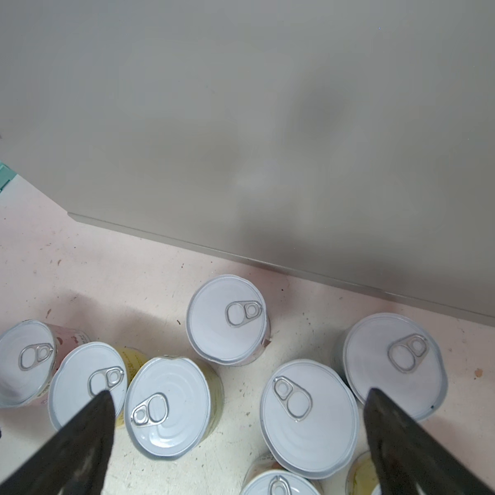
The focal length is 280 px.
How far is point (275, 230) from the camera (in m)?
0.233
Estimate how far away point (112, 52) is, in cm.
12.5
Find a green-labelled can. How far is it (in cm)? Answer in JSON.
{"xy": [169, 407], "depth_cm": 23.1}
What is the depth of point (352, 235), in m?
0.202
